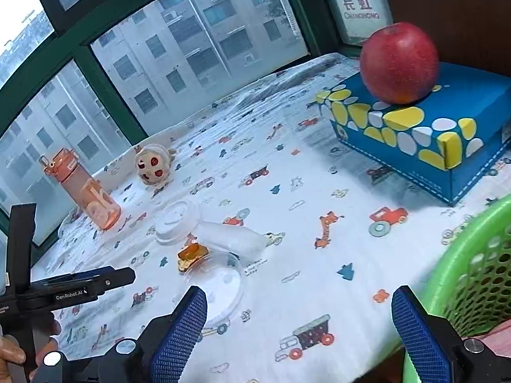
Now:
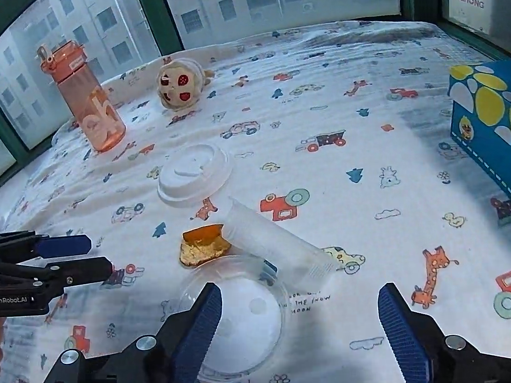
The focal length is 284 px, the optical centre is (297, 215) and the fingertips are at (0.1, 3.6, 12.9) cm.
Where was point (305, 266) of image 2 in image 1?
[252, 247]
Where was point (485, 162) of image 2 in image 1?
[361, 149]
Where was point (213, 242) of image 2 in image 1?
[197, 251]
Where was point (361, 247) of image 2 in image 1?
[282, 228]
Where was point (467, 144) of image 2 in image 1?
[347, 142]
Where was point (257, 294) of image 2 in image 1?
[227, 272]
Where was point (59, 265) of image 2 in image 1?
[98, 274]
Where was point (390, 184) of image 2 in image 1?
[297, 187]
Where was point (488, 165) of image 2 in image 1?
[362, 150]
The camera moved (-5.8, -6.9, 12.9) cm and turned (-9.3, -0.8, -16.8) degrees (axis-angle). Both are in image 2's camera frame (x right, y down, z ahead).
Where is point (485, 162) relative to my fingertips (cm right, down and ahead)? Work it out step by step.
Match in image 1: (361, 149)
Lens distortion: too large to triangulate
Depth by eye ≈ 22.3 cm
Right of the camera ≈ 18.0 cm
Down from the camera ≈ -5.1 cm
From the fingertips = (right, down, depth) - fingertips = (18.0, -5.1, 22.3) - (0.1, 3.6, 12.9) = (17.9, -8.7, 9.4) cm
If I closed now, would that point be between the fingertips? no
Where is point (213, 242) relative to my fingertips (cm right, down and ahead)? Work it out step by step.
Match in image 1: (197, 251)
Lens distortion: small
Corrected for the turn = (197, 251) rotated by (9.3, 0.8, 16.8) degrees = (202, 176)
Shift in y = 176 - 242 = -66 px
Pixels from centre = 176 - 215 = -39 px
Depth = (focal length × move down - pixels from centre × move ahead) / shift = (284 × (-6.9) - (-39) × 12.9) / (-66) = (-1959.6 - (-503.1)) / (-66) = -1456.5 / (-66) = 22.1 cm
Right of the camera ≈ -6.7 cm
Down from the camera ≈ 2.2 cm
From the fingertips = (right, down, depth) - fingertips = (-6.7, 2.2, 22.1) - (0.1, 3.6, 12.9) = (-6.8, -1.4, 9.2) cm
If I closed now, would that point be between the fingertips? no
